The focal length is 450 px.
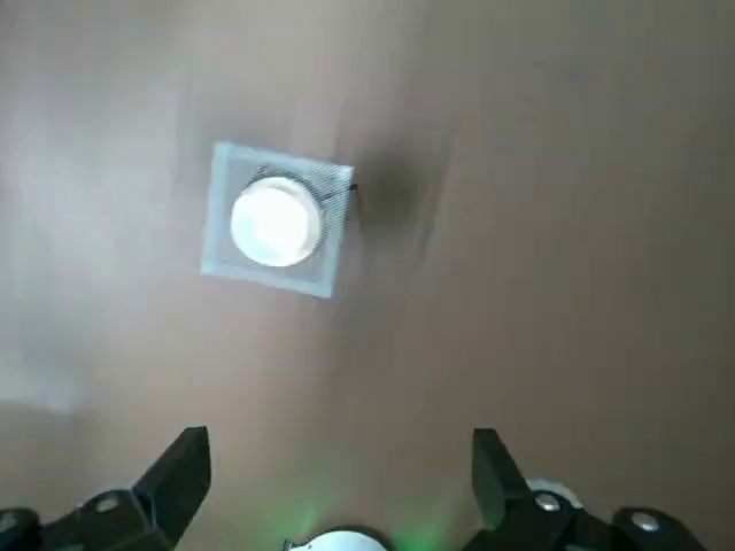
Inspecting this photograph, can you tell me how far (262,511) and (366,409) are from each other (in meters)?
0.24

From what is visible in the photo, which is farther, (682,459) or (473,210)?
(682,459)

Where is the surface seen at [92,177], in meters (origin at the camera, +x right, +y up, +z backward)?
(-0.340, 0.123, -0.543)

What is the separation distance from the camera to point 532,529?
8.6cm

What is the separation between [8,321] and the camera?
1.959 feet

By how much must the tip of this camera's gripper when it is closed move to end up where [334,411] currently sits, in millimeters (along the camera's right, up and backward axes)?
(-39, -131, -458)

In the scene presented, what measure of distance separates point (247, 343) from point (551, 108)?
18.57 inches

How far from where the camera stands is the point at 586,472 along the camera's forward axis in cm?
62.1

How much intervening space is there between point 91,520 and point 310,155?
1.562 feet

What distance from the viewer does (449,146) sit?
0.52 meters

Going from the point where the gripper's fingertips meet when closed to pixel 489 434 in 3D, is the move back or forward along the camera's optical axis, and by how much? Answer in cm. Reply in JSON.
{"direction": "back", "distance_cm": 2.8}

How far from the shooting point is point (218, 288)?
57.3 cm

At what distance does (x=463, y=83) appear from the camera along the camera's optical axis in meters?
0.50

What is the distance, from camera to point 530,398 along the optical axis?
59.6cm

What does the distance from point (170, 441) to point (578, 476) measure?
584 millimetres

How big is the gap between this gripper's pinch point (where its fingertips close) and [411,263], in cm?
40.9

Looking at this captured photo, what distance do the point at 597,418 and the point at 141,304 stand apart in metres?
0.63

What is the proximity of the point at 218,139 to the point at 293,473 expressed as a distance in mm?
469

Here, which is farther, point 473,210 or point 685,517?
point 685,517

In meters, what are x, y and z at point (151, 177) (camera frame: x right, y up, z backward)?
(-0.266, 0.122, -0.540)

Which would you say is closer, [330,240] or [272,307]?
[330,240]

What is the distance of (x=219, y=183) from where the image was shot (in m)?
0.41

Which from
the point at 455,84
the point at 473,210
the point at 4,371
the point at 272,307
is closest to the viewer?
the point at 455,84

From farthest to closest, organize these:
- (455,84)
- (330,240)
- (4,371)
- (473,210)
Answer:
(4,371), (473,210), (455,84), (330,240)

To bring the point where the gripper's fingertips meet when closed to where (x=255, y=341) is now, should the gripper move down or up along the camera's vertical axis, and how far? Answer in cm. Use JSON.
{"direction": "down", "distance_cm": 3.1}

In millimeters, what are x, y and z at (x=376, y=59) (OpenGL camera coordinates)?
(8, 244, -494)

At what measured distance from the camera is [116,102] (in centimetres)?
51.9
